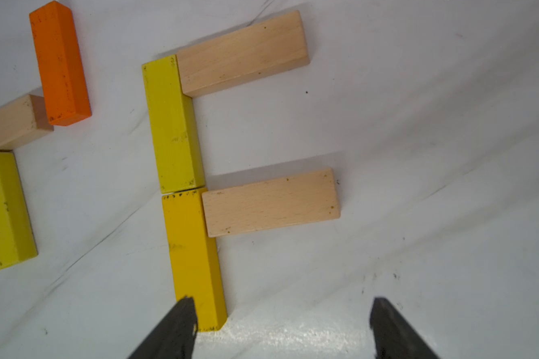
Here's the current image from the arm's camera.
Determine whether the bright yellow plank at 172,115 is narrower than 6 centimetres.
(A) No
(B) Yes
B
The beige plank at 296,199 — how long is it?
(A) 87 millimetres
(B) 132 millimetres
A
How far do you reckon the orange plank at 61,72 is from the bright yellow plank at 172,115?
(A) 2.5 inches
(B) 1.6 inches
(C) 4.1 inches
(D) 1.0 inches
C
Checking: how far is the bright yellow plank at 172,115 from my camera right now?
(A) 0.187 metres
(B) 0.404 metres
A
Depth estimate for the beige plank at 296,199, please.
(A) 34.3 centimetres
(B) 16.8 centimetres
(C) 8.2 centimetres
B
